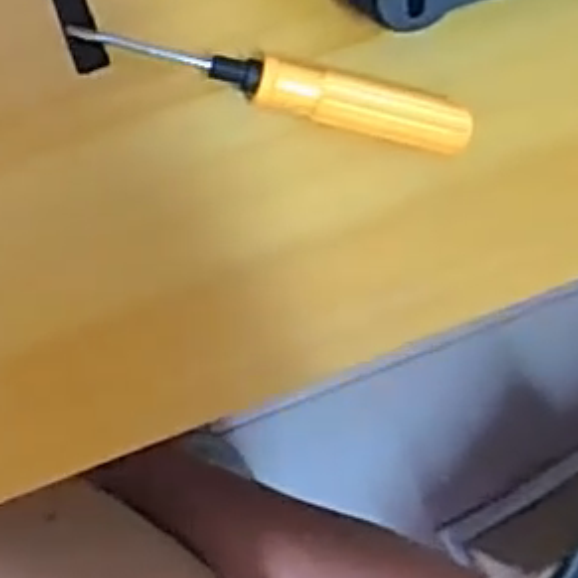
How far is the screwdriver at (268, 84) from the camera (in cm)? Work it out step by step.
Opposite edges: (64, 30), (471, 135)
True size across the line of sight ≈ 13.0 cm
Size in the image = √((471 − 64)² + (135 − 30)²) = 420 px
Focal length ≈ 1150 px
Distance = focal length × true size / size in the image = 1150 × 13.0 / 420 = 35.6 cm
